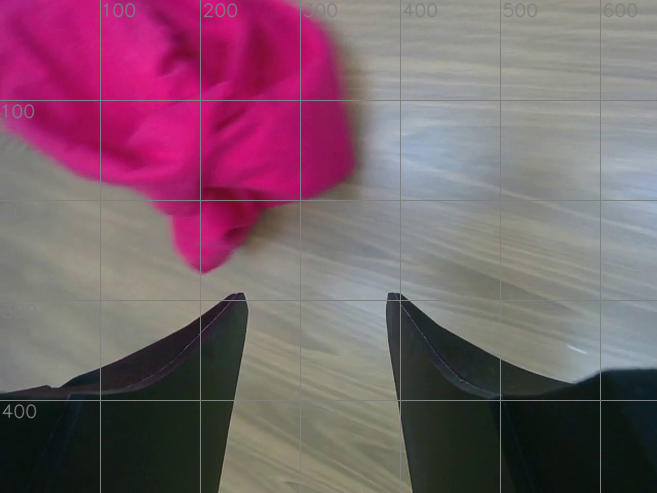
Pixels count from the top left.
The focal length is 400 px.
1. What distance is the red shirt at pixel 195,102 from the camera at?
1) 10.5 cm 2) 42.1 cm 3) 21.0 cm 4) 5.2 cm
3)
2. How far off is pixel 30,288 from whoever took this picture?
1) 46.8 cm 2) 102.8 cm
1)
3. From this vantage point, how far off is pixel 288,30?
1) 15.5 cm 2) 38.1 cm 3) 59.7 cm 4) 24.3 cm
4)
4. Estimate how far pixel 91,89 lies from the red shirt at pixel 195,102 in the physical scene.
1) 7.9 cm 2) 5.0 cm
1)
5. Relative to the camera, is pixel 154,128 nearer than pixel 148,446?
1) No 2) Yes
1)
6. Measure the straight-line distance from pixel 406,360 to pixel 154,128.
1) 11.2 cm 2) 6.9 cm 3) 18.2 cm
3)
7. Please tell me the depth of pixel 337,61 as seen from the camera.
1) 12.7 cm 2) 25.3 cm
2)
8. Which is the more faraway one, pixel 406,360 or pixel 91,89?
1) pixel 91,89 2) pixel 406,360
1)
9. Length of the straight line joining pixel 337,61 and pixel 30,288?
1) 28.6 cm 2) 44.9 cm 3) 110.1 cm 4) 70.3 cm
2)
